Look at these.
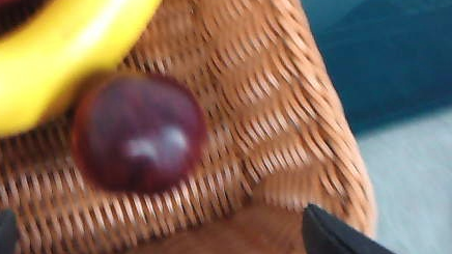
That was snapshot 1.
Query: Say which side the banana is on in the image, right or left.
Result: left
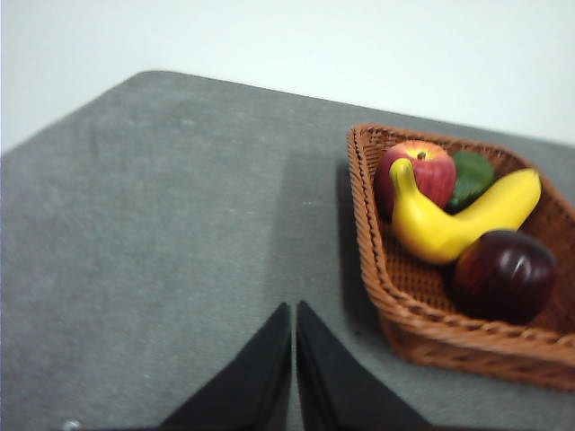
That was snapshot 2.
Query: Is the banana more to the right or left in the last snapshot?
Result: right
